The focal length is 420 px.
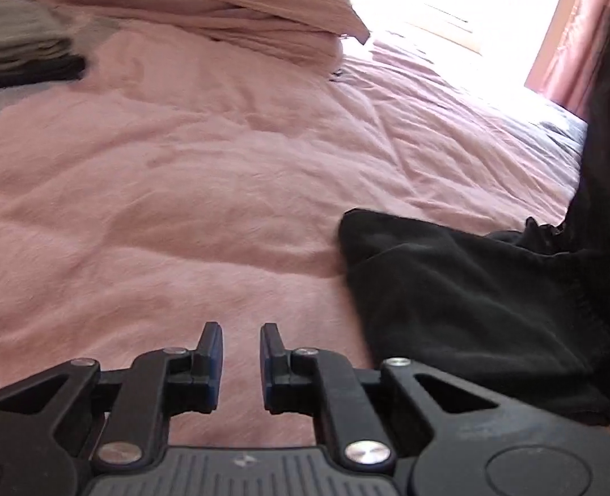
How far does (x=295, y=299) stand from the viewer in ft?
0.908

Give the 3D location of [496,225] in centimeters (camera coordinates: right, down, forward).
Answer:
(24.1, -2.5, 49.3)

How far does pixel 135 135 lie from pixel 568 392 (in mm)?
462

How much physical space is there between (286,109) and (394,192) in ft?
0.660

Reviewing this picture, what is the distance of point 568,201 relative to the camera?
0.694 metres

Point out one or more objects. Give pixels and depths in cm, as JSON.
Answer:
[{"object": "pink bedspread", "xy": [85, 221], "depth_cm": 28.7}, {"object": "black pants", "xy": [483, 299], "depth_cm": 31.5}]

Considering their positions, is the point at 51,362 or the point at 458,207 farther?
the point at 458,207

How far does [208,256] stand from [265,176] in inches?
4.41

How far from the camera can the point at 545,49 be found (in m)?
1.858

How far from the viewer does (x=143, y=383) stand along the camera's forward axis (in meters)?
0.080

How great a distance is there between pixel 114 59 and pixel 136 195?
34.4 centimetres

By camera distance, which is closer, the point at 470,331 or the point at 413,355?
the point at 413,355

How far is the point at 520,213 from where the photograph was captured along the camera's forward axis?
1.849ft

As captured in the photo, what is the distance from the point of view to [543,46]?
185.4 cm

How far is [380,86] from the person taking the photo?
82.6 cm

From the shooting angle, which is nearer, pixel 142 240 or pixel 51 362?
pixel 51 362

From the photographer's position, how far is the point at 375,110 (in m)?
0.708

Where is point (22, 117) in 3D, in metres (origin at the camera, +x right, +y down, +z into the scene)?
(-0.284, -0.133, 0.349)
